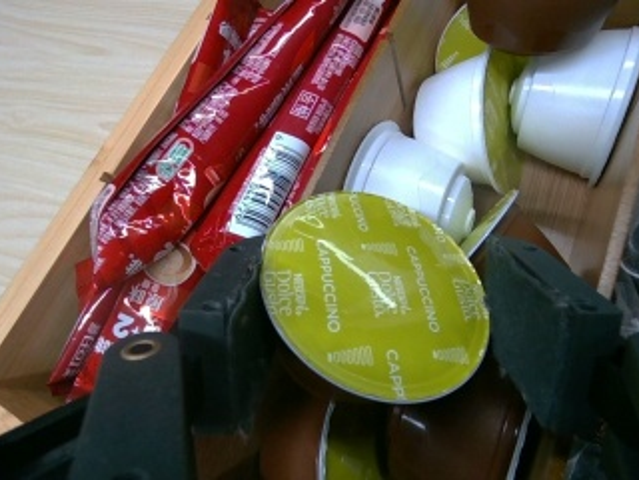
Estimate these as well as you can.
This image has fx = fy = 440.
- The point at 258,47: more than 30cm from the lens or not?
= No
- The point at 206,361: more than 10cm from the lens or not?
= No
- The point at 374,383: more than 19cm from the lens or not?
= No
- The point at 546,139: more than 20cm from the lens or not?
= No
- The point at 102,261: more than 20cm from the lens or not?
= No
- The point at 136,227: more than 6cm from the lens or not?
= Yes
